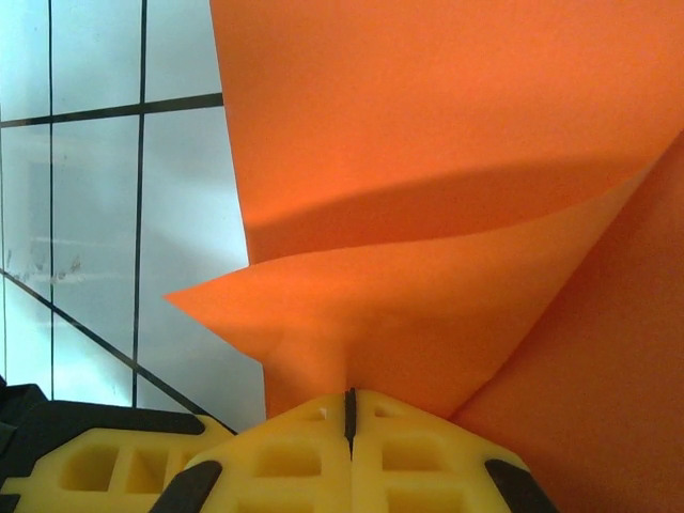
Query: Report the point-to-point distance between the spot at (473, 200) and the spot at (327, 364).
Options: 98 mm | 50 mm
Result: 50 mm
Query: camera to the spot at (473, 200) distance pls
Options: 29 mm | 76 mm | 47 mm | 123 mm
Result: 76 mm
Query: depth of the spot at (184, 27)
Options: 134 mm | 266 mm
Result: 134 mm
